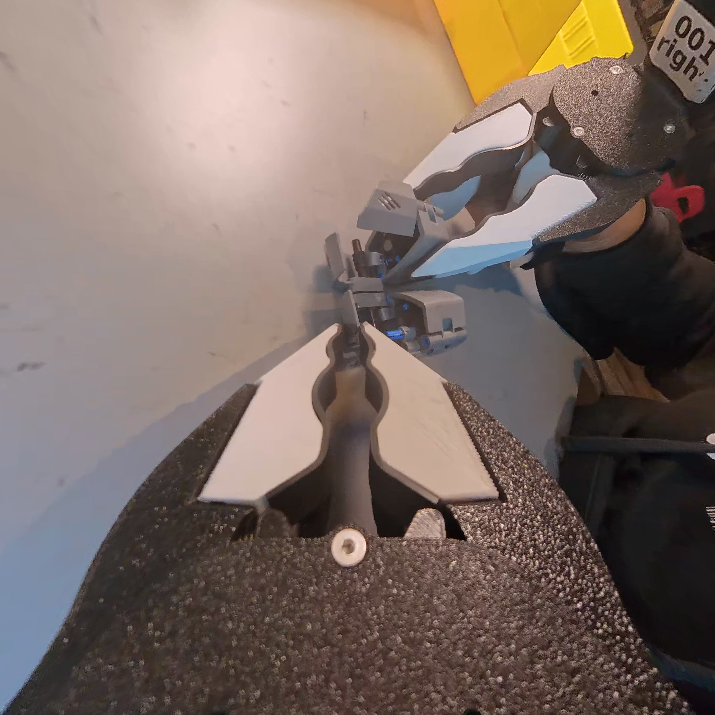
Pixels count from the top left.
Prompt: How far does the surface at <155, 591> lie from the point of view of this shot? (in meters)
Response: 0.047 m

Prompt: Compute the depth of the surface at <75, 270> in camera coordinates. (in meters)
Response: 0.108 m

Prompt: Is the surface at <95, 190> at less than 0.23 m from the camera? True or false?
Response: True

